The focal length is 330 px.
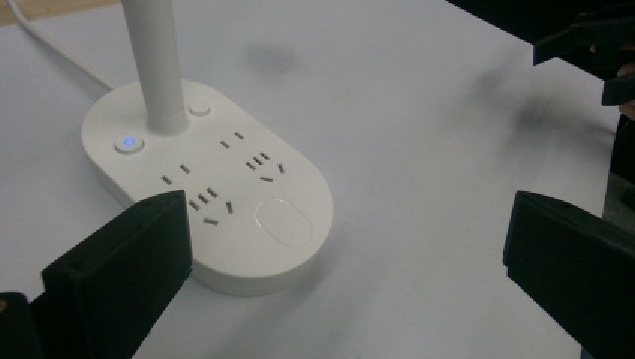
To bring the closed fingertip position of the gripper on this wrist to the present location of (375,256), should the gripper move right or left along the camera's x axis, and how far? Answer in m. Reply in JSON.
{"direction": "right", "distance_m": 0.030}

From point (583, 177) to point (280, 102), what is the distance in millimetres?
318

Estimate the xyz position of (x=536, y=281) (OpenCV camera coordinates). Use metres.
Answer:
(0.053, 0.025, 0.078)

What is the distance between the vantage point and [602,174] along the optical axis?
34.4cm

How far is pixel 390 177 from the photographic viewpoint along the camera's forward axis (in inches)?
10.62

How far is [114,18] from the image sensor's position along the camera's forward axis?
31.9 cm

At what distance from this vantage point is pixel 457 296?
0.215 metres

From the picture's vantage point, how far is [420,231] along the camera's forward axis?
0.242 m

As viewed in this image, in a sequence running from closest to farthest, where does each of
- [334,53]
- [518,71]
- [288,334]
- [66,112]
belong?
[288,334] → [66,112] → [334,53] → [518,71]

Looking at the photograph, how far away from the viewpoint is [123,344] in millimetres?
62

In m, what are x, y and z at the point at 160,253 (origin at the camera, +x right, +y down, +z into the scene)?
(-0.035, 0.017, 0.073)

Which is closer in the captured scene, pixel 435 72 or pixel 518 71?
pixel 435 72

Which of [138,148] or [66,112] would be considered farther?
[66,112]

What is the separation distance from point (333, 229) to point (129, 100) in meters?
0.164

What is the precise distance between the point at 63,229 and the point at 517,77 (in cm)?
52.2

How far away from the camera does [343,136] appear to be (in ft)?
0.944

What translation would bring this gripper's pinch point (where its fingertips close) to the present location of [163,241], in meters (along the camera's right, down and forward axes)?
(-0.046, 0.008, -0.038)

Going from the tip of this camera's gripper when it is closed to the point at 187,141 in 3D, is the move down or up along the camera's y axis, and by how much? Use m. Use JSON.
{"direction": "up", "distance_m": 0.031}

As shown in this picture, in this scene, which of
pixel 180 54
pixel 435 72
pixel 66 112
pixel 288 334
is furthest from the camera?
pixel 435 72

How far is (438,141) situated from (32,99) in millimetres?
337

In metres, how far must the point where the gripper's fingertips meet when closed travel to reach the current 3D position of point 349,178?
0.148

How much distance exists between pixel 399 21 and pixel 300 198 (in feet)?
1.247

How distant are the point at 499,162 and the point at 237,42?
293 millimetres

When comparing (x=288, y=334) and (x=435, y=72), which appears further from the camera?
(x=435, y=72)

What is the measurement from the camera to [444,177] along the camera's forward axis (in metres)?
0.285

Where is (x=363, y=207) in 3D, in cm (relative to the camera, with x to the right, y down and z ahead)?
(3.5, 2.1, 24.4)

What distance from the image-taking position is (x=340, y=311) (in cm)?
19.2
